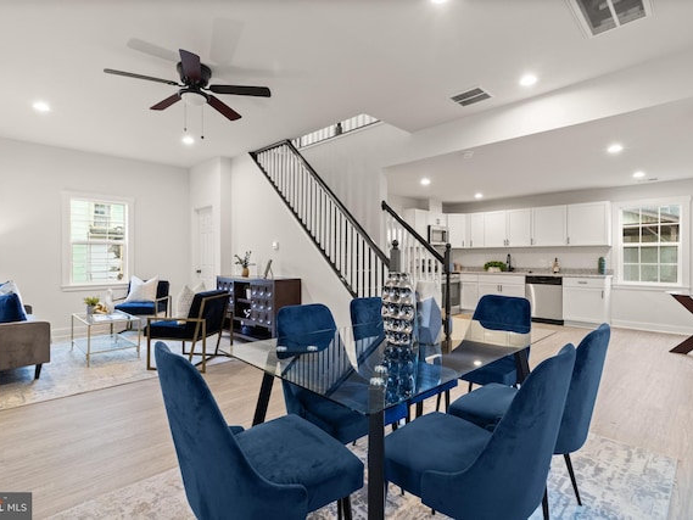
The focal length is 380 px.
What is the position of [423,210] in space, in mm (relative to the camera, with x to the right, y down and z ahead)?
(1582, -1036, 7941)

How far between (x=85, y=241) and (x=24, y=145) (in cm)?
154

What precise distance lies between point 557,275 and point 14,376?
783cm

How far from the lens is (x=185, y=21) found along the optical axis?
8.45 ft

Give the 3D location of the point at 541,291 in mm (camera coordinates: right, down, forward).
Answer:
(3584, 584, 7116)

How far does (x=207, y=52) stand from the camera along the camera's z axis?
117 inches

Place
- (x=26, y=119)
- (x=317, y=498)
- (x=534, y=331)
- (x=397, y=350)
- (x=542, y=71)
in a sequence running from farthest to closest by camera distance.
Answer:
(x=26, y=119)
(x=542, y=71)
(x=534, y=331)
(x=397, y=350)
(x=317, y=498)

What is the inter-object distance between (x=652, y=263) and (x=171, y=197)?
331 inches

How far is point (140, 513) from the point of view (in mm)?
1764

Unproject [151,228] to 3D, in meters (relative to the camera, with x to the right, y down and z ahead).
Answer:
(-3.42, -0.55, 6.58)

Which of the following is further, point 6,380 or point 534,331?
point 6,380

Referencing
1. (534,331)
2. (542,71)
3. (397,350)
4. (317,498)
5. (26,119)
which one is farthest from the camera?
(26,119)

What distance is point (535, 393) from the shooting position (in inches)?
43.0

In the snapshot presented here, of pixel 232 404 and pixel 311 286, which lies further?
pixel 311 286

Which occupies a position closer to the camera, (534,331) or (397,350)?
(397,350)

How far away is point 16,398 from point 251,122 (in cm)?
359

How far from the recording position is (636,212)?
6.69 m

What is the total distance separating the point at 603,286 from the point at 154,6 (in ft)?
23.4

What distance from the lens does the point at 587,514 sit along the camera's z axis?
181 centimetres

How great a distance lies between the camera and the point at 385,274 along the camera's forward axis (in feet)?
14.1

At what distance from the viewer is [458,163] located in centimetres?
481

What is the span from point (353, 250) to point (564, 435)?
134 inches

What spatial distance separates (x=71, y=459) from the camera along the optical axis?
224cm
